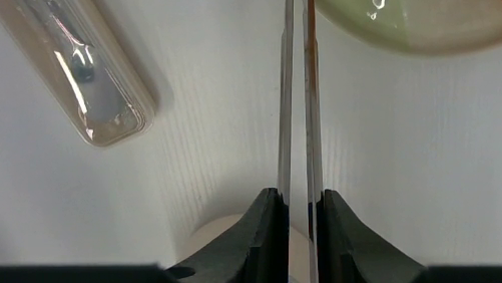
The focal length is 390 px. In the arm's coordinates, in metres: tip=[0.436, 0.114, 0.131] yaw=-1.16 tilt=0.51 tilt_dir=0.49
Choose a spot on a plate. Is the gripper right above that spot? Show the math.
Plate: at (410, 11)
Going straight down, the gripper lands at: (310, 112)
Gap right in the picture ≈ 0.059 m
Gap up in the picture ≈ 0.063 m
Picture right, in the arm's axes = (cos(yaw), sin(yaw)) = (cos(-1.16), sin(-1.16)) = (0.399, -0.917)
Picture up, in the arm's axes = (-sin(yaw), cos(yaw)) = (0.917, 0.399)
Move = gap right × picture right + gap up × picture up = 0.059 × (0.399, -0.917) + 0.063 × (0.917, 0.399) = (0.081, -0.029) m
Target = tip + move = (0.436, 0.114) + (0.081, -0.029) = (0.517, 0.085) m
Distance to move = √(0.081² + (-0.029)²) = 0.086 m
Lined up (within 0.02 m)? 0.086 ≥ 0.02, so no
